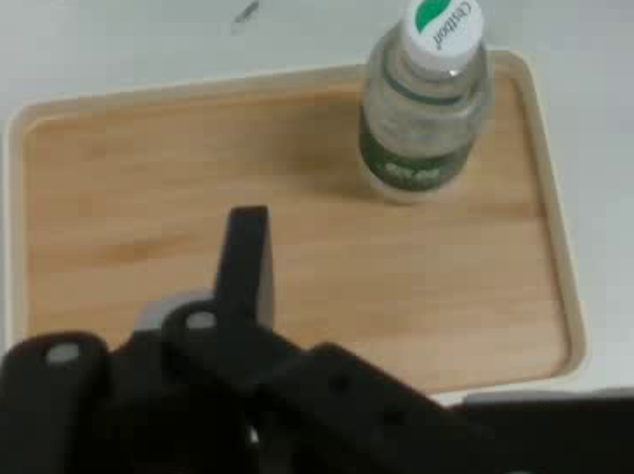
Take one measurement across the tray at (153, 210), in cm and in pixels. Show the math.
Physical span: about 29.5 cm
Edge pixels: (13, 271), (557, 213)
Span in the image = sqrt((557 - 13)^2 + (271 - 213)^2) = 547 px
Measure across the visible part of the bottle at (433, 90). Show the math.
Physical span: about 5.5 cm
Edge pixels: (366, 81), (488, 98)
Span in the image = sqrt((488 - 366)^2 + (98 - 81)^2) = 123 px
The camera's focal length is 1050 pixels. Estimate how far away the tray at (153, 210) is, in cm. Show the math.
Depth = focal length * physical span / span in the image = 1050 * 29.5 / 547 = 56.6 cm
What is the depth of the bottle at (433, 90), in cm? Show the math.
Depth = focal length * physical span / span in the image = 1050 * 5.5 / 123 = 47.0 cm
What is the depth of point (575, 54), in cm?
61.8
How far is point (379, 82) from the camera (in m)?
0.461
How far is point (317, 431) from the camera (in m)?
0.110
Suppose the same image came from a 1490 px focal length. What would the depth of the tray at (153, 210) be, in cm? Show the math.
Depth = focal length * physical span / span in the image = 1490 * 29.5 / 547 = 80.4 cm
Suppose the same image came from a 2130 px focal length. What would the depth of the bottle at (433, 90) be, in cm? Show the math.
Depth = focal length * physical span / span in the image = 2130 * 5.5 / 123 = 95.2 cm
